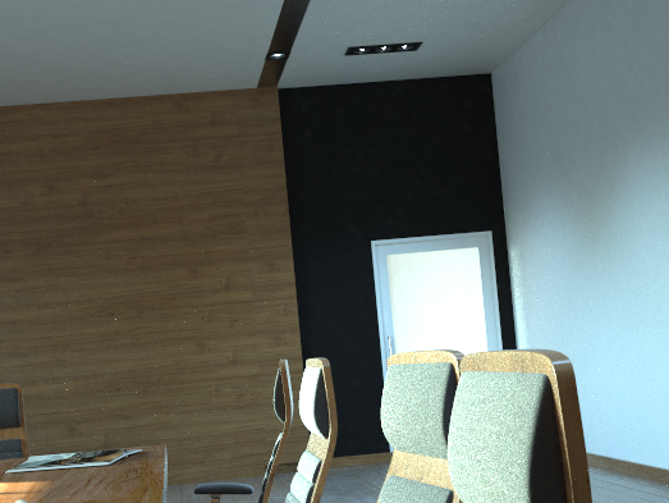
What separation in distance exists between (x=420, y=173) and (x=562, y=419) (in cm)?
1022

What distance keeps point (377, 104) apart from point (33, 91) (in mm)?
3310

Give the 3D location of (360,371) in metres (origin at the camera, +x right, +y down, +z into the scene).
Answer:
(0.25, 1.17, 11.01)

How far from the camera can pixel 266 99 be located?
434 inches

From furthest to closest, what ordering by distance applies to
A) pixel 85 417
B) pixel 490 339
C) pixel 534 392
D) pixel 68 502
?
1. pixel 490 339
2. pixel 85 417
3. pixel 68 502
4. pixel 534 392

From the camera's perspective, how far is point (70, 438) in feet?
34.3

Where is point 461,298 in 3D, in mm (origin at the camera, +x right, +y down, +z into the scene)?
(1237, 471, 11242)

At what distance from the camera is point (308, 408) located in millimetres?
2982

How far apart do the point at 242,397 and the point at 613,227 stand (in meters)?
3.90

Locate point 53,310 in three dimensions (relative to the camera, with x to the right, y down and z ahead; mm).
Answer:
(-2656, 551, 10539)

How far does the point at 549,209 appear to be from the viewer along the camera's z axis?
1008 centimetres

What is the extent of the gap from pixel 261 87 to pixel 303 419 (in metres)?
8.17

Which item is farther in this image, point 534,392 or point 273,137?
point 273,137

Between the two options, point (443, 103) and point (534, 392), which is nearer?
point (534, 392)

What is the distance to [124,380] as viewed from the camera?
416 inches

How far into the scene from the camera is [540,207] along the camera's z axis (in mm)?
10310

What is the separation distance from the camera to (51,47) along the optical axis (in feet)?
29.5

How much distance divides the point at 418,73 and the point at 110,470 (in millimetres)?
7924

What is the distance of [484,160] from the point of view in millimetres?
11389

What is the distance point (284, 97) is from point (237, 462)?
356 centimetres

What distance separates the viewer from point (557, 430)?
113 cm

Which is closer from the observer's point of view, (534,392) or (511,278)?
(534,392)

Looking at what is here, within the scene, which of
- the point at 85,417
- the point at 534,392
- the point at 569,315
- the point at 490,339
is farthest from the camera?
the point at 490,339
